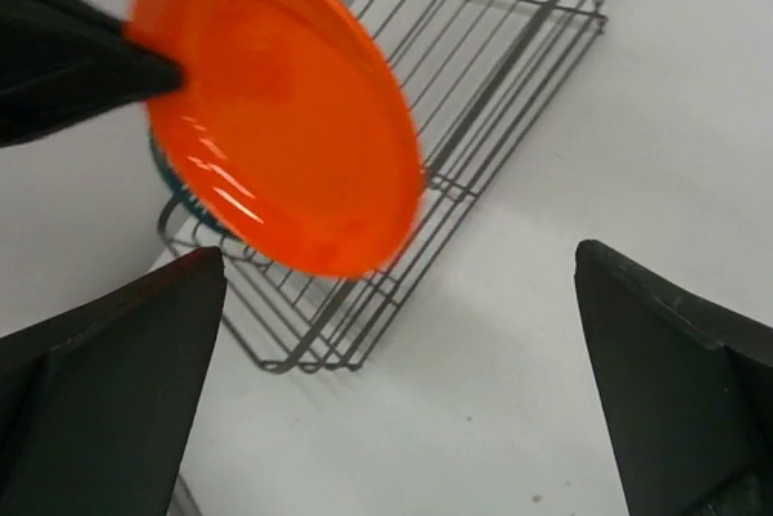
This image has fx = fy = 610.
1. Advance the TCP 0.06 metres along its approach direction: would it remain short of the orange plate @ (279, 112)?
yes
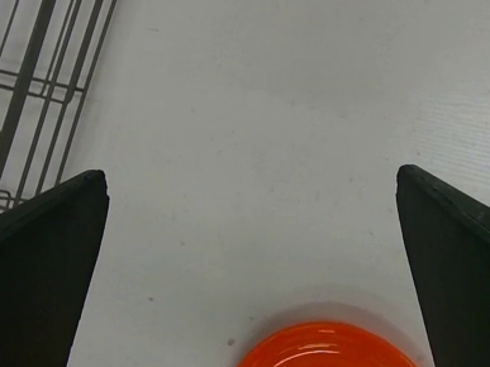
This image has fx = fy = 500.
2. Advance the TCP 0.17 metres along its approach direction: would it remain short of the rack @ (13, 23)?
yes
